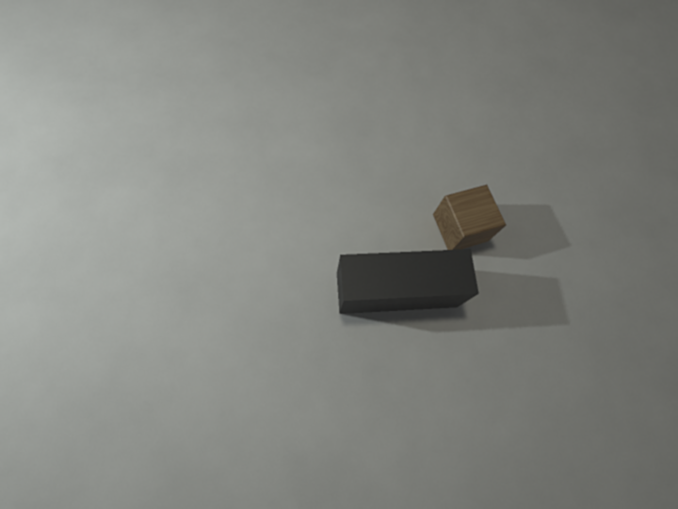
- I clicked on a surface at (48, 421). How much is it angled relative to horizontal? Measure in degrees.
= 0
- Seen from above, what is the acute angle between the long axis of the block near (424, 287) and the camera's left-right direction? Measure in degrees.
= 4
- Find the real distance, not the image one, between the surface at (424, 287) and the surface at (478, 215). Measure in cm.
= 9.0
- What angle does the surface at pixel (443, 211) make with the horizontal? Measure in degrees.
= 90
